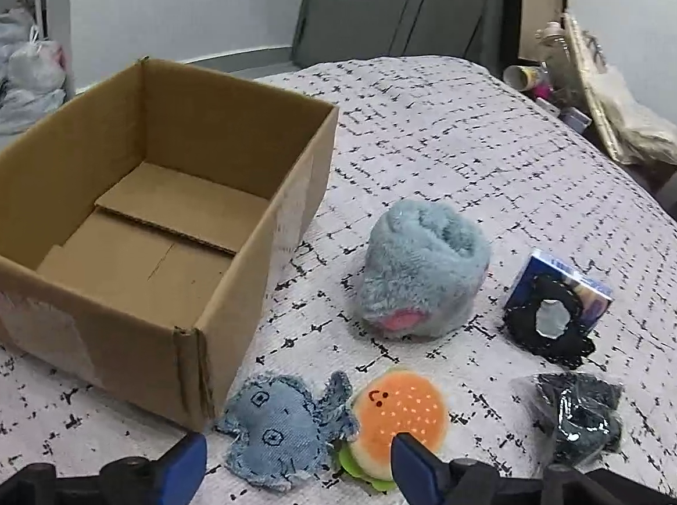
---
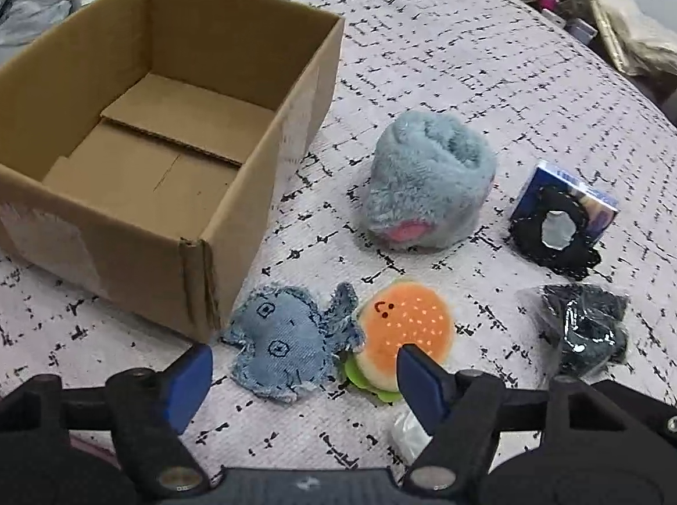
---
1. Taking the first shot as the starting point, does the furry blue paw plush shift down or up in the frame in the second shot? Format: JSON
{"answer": "up"}
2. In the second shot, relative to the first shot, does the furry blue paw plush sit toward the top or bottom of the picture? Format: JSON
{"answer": "top"}
